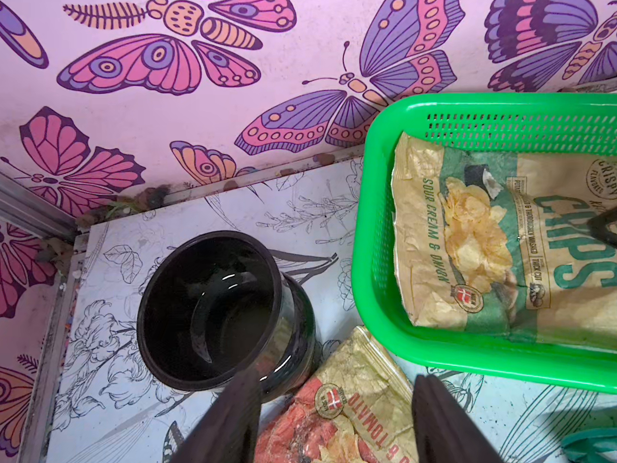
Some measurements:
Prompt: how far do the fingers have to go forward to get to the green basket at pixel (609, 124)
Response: around 26.8 centimeters

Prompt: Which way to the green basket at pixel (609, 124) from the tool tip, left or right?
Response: right

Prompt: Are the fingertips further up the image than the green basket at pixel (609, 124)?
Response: no

